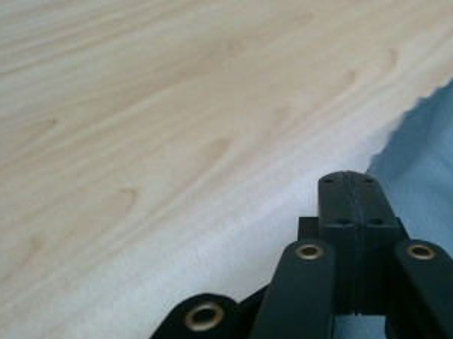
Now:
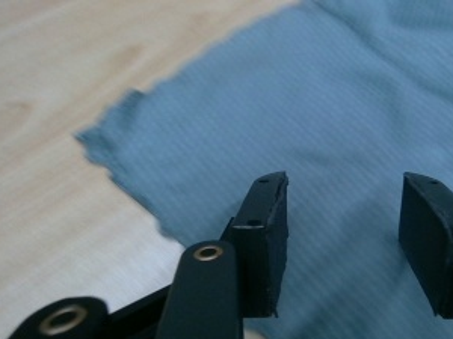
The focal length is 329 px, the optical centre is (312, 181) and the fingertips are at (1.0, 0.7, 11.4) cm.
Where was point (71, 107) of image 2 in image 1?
[171, 196]
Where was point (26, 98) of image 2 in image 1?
[135, 185]
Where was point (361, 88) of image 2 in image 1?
[430, 200]
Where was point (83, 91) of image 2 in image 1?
[182, 180]
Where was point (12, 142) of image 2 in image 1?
[125, 228]
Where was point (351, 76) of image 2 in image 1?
[421, 187]
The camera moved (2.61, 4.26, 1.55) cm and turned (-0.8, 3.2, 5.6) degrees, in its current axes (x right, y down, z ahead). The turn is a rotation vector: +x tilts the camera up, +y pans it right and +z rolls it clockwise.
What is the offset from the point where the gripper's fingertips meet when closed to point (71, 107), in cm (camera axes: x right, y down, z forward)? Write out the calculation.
Same point in image 1: (171, 196)
Lens distortion: small
With the camera's turn undone = (171, 196) rotated by (0.8, -3.2, -5.6) degrees = (151, 207)
Parallax in y = 207 - 107 = 100 px
Pixels from centre = 207 - 181 = 26 px
Depth = (focal length * move down - pixels from centre * move ahead) / parallax = (329 * 4.26 - 26 * 1.55) / 100 = (1401.54 - 40.3) / 100 = 1361.24 / 100 = 13.6 cm
Right of the camera = (x - centre x) * depth / focal length = (71 - 312) * 13.6 / 329 = -10.0 cm
Down from the camera = (y - centre y) * depth / focal length = (107 - 181) * 13.6 / 329 = -3.1 cm
From the fingertips = (right, down, depth) - fingertips = (-10.0, -3.1, 13.6) - (1.0, 0.7, 11.4) = (-11.0, -3.8, 2.2) cm
If I closed now, would that point be between the fingertips? no
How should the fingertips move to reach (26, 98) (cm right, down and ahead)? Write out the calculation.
Same point in image 1: (135, 185)
Lens distortion: small
With the camera's turn undone = (135, 185) rotated by (0.8, -3.2, -5.6) degrees = (112, 199)
Parallax in y = 199 - 98 = 101 px
Pixels from centre = 199 - 181 = 18 px
Depth = (focal length * move down - pixels from centre * move ahead) / parallax = (329 * 4.26 - 18 * 1.55) / 101 = (1401.54 - 27.9) / 101 = 1373.64 / 101 = 13.6 cm
Right of the camera ~ -12.0 cm
Down from the camera ~ -3.5 cm
From the fingertips = (right, down, depth) - fingertips = (-12.0, -3.5, 13.6) - (1.0, 0.7, 11.4) = (-13.0, -4.2, 2.2) cm
If I closed now, would that point be between the fingertips? no
